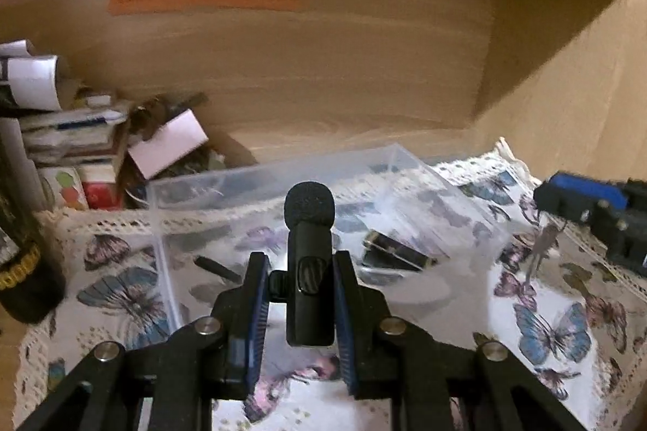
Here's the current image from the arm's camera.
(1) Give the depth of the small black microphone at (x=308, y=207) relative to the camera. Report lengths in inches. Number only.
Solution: 4.9
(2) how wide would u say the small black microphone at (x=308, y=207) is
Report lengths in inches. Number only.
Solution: 0.6
